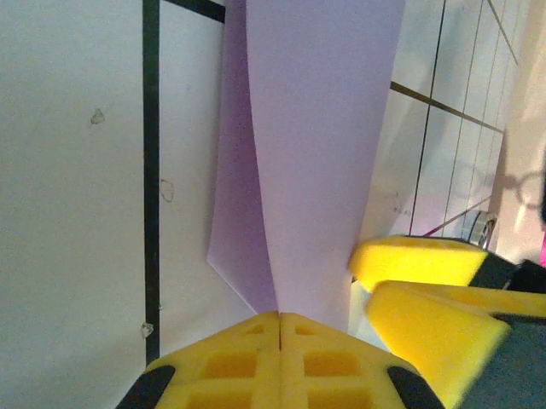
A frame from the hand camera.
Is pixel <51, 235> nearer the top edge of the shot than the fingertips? yes
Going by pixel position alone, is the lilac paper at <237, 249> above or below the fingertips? above
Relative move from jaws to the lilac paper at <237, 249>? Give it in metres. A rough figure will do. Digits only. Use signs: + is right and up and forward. -0.01, 0.01, 0.02
